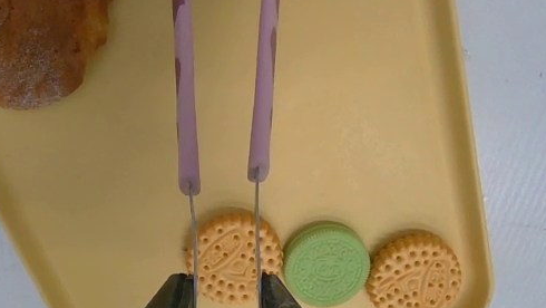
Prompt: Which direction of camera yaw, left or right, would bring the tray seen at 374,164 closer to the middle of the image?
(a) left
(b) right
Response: (b) right

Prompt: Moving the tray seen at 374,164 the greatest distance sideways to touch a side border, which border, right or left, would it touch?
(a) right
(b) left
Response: (b) left

